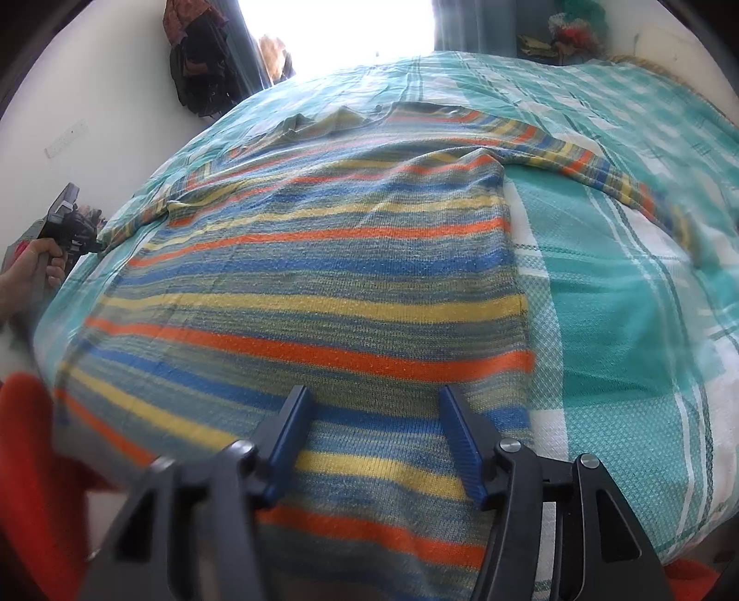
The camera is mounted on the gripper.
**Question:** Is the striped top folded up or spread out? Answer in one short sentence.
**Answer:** The striped top is spread out flat.

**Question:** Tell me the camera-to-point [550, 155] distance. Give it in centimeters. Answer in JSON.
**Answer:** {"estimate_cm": 20.2}

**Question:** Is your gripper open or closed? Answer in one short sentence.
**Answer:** My gripper is open.

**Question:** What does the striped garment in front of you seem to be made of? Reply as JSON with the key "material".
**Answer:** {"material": "knitted fabric"}

